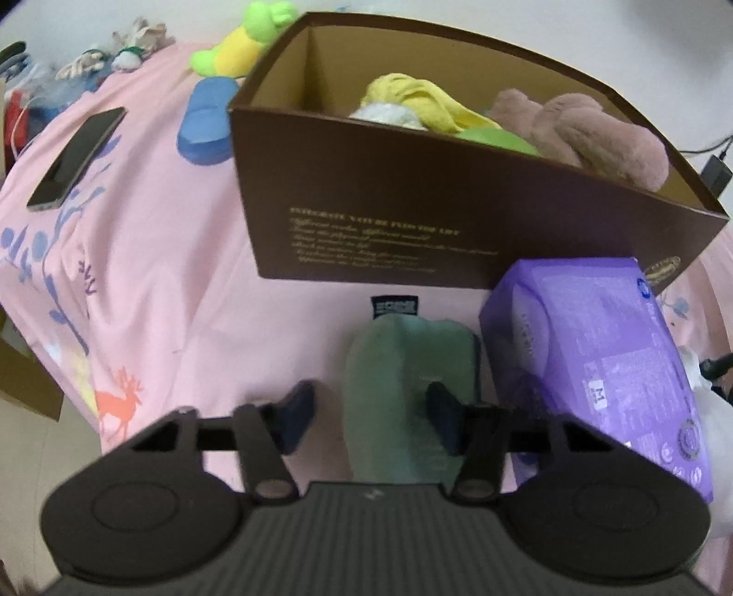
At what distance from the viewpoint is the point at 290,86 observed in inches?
8.32

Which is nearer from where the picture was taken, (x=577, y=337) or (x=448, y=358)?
(x=577, y=337)

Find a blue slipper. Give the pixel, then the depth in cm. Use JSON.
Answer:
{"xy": [205, 123], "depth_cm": 25.7}

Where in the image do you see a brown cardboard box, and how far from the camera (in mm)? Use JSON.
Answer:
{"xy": [458, 220], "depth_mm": 143}

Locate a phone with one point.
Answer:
[75,160]

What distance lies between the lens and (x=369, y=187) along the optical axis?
0.429 ft

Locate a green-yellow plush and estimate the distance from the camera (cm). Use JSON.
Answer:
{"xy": [241, 45], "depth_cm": 32.9}

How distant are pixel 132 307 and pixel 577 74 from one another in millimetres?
448

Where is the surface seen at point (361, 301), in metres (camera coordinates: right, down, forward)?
(-0.003, 0.002, 0.193)

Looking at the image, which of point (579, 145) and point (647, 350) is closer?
point (647, 350)

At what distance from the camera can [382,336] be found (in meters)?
0.150

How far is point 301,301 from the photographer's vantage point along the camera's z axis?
0.191 meters

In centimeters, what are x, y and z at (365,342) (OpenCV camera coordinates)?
(-0.1, 2.0, 14.9)

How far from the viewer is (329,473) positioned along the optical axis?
14.2 centimetres

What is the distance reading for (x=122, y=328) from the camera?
0.200 m

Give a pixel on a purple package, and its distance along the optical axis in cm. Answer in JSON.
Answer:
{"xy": [596, 367], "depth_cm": 12.1}

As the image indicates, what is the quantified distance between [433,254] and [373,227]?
0.116 feet

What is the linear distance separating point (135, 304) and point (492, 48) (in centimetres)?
36.6

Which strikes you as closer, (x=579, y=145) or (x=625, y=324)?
(x=625, y=324)

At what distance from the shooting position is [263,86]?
14.4 centimetres

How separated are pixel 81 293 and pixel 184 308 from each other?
0.344 ft

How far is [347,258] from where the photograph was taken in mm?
176
